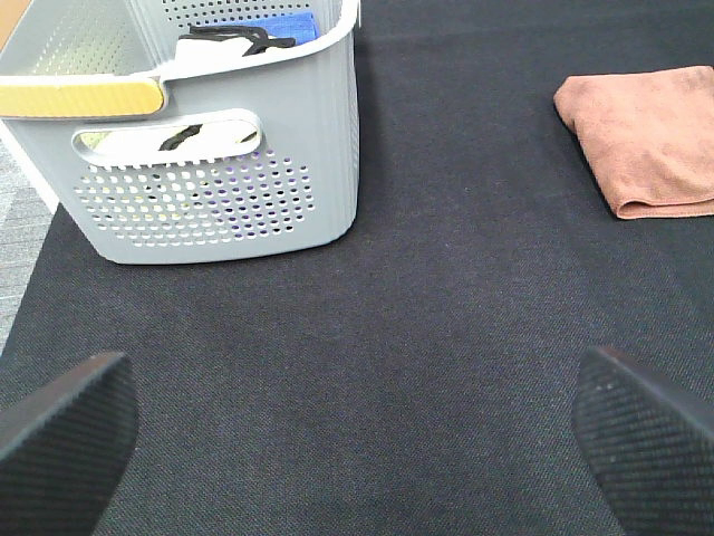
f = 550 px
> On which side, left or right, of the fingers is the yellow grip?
Pretty sure it's left.
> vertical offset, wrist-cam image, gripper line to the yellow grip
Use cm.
Looks like 3.9 cm up.
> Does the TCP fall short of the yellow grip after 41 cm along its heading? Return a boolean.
False
